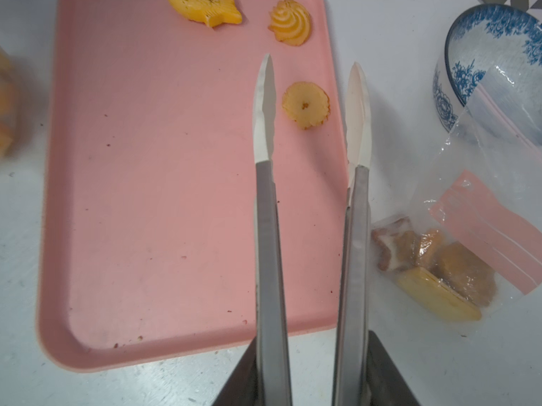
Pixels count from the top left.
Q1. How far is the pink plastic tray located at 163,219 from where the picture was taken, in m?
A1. 0.192 m

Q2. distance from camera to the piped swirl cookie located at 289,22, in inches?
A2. 9.0 in

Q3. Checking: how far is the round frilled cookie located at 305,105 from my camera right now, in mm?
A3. 217 mm

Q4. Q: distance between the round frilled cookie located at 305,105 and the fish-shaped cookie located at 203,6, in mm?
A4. 121 mm

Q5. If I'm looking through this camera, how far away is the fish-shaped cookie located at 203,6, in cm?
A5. 22.6 cm

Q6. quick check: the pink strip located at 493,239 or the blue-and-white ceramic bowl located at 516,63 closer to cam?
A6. the pink strip

